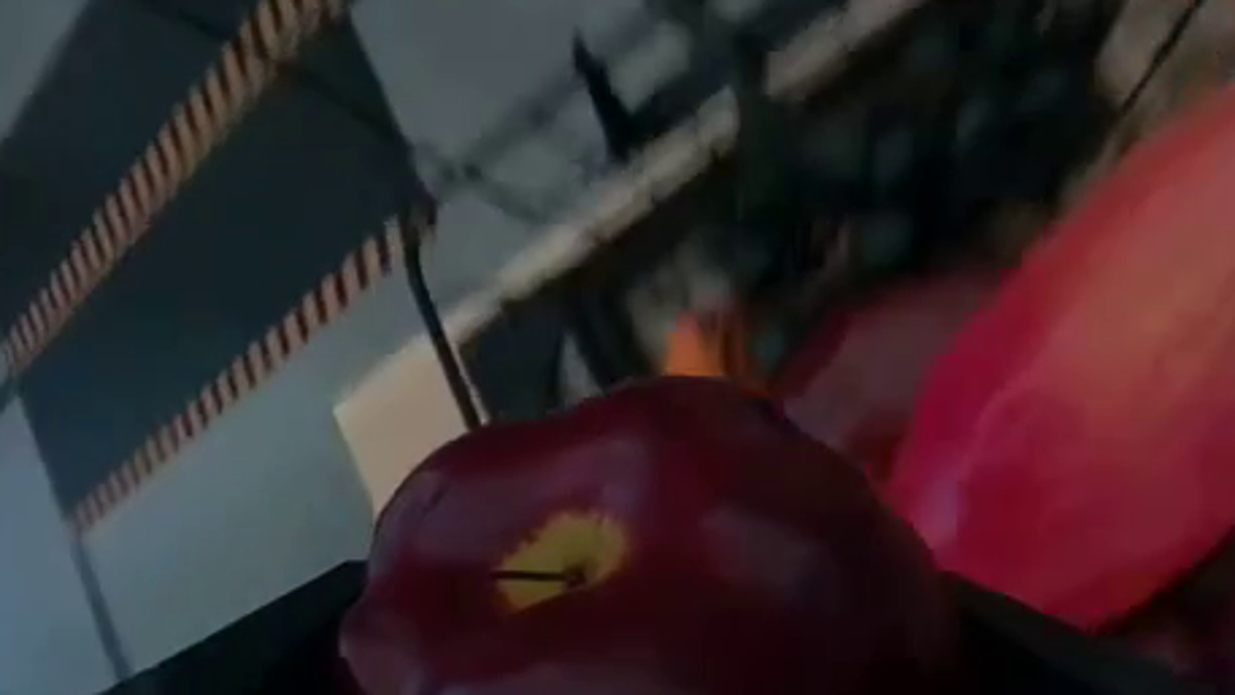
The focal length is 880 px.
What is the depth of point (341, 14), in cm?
156.7
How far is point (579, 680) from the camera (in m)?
0.071
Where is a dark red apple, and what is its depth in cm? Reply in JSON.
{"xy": [622, 639], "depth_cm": 7.2}
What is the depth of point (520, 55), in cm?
137.2
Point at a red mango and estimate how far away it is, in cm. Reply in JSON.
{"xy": [1179, 344], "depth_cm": 15.1}
